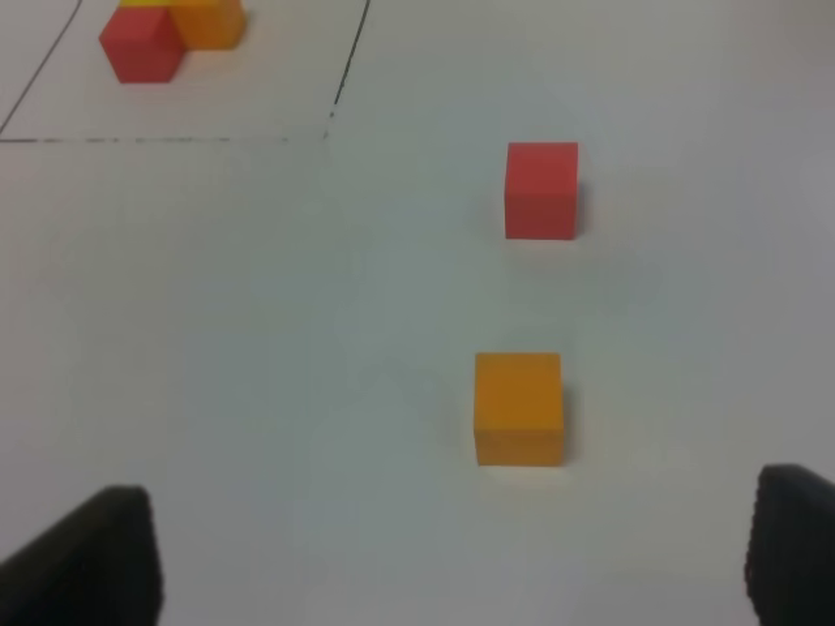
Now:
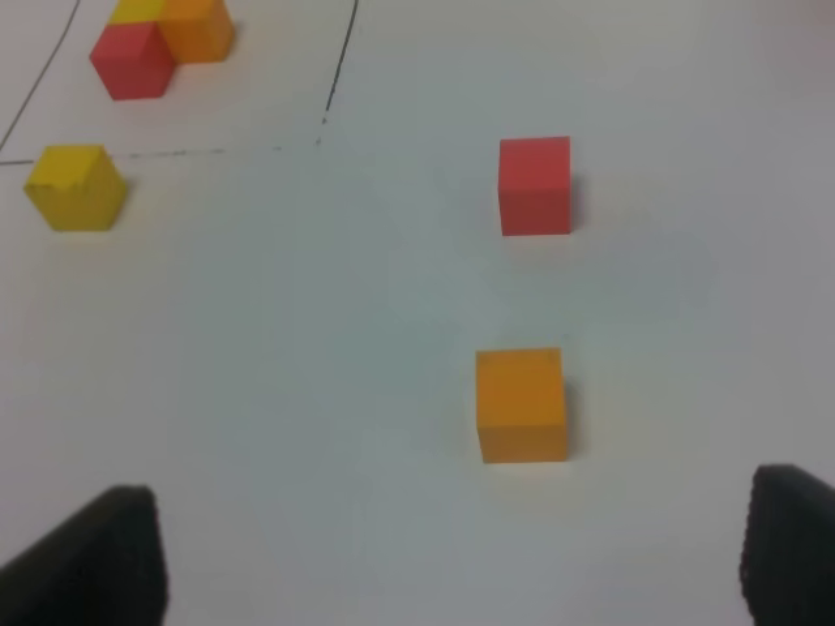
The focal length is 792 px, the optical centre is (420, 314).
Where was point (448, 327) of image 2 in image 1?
[448, 328]
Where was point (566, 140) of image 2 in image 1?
[575, 146]
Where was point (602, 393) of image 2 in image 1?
[599, 400]
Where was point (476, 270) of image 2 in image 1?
[479, 272]
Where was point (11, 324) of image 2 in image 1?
[9, 303]
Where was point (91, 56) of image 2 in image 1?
[101, 37]
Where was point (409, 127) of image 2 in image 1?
[417, 125]
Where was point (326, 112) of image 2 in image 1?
[335, 106]
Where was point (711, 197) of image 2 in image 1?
[716, 210]
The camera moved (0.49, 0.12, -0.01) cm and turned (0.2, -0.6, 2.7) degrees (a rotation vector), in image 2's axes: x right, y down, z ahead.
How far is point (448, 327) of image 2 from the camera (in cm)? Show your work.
Same point in image 1: (448, 328)
Lens distortion: small
Corrected for the turn = (448, 328) rotated by (-0.2, 0.6, -2.7) degrees = (457, 329)
Parallax in x = 457 - 448 = 9 px, too small to triangulate
Estimated depth ≈ 43.8 cm
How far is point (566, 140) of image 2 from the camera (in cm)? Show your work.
Same point in image 1: (575, 146)
Lens distortion: small
Corrected for the turn = (575, 146) rotated by (-0.2, 0.6, -2.7) degrees = (575, 141)
Parallax in x = 575 - 566 = 9 px, too small to triangulate
Estimated depth ≈ 46.0 cm
